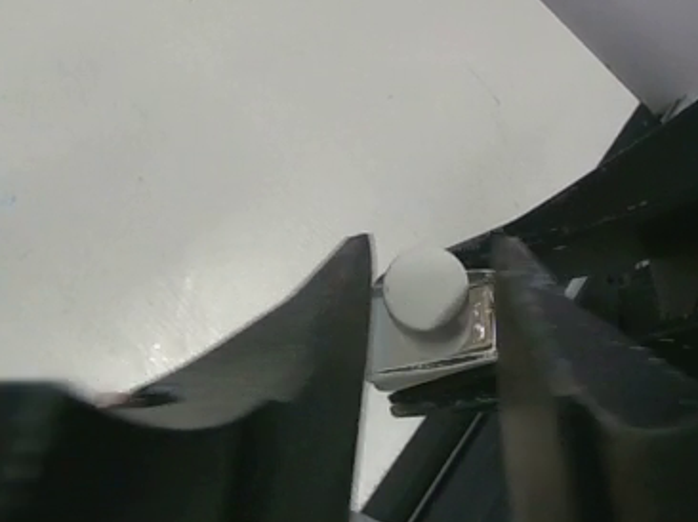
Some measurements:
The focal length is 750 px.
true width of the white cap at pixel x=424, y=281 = 18 millimeters
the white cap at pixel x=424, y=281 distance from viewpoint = 152 millimeters
